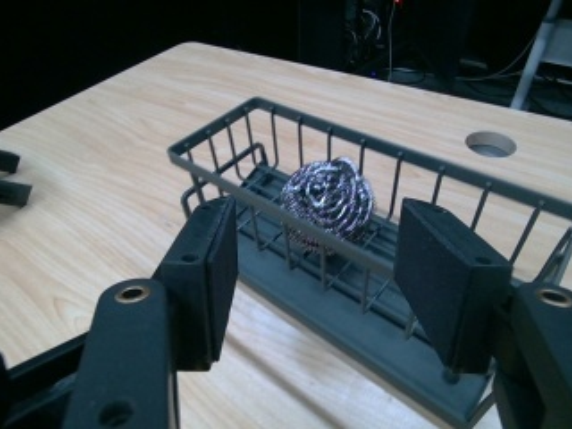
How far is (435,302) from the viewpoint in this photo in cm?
8.3

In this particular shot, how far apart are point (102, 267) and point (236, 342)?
141 mm

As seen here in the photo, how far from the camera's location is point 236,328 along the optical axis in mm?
276

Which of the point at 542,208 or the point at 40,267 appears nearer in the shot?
the point at 542,208

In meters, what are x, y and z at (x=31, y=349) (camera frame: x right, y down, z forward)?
(-0.182, 0.097, 0.276)

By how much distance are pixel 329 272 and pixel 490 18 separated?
195.1cm

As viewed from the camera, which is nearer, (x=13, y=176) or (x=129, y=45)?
(x=13, y=176)

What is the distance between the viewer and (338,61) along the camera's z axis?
61.29 inches

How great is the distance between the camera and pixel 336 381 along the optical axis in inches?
9.54

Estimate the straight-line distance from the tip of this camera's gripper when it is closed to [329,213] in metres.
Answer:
0.10

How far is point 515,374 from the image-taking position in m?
0.07

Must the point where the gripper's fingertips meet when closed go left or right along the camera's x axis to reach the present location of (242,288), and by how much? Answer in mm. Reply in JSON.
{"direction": "left", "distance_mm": 42}

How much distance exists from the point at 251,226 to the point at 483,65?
1946 mm

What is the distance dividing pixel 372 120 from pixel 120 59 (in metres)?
0.97

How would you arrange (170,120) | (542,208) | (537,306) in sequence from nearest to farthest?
1. (537,306)
2. (542,208)
3. (170,120)

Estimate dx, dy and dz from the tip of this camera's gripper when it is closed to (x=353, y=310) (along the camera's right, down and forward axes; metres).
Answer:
(0.035, 0.056, 0.142)

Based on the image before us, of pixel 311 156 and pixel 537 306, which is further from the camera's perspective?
pixel 311 156

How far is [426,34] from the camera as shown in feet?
5.16

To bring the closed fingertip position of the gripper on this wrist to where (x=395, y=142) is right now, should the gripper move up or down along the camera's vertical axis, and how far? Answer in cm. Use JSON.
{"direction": "up", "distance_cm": 8.6}

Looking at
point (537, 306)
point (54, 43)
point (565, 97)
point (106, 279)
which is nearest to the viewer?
point (537, 306)

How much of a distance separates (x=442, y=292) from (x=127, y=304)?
6.1 centimetres

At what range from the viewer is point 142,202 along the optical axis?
384 millimetres

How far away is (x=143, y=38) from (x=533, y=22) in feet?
5.00

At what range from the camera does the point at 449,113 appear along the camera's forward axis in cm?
45.7

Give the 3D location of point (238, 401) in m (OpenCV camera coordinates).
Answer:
(-0.029, 0.115, 0.239)

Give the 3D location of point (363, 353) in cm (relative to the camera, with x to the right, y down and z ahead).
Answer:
(4.8, 8.5, 23.9)

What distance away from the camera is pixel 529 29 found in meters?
1.60
